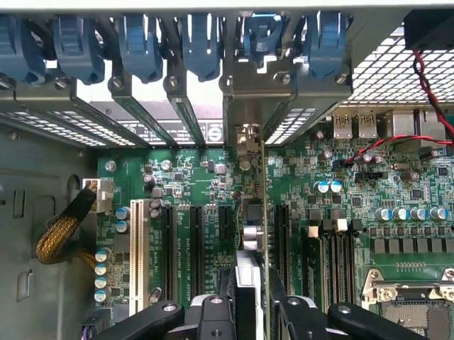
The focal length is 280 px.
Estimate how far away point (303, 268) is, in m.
0.202
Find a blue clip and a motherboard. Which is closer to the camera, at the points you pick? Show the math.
Blue clip: at (78, 49), depth ≈ 8.7 cm
Motherboard: at (362, 233), depth ≈ 20.6 cm
Comparison: 8.7 < 20.6
Answer: blue clip
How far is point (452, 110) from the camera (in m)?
0.188
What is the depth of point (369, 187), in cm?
20.9
